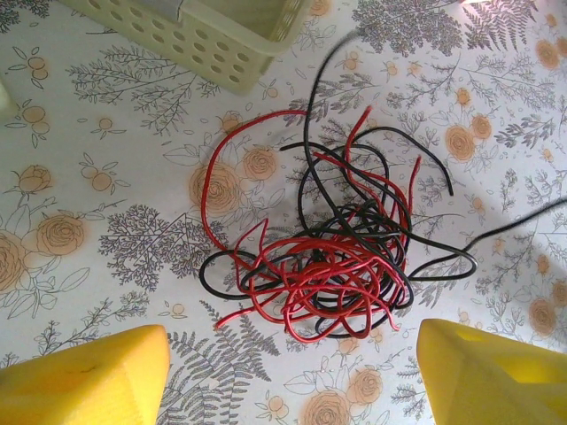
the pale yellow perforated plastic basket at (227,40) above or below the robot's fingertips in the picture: Above.
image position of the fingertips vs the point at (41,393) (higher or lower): Higher.
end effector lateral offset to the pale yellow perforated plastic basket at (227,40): Left by 4 cm.
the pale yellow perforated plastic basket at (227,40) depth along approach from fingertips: 17 cm.
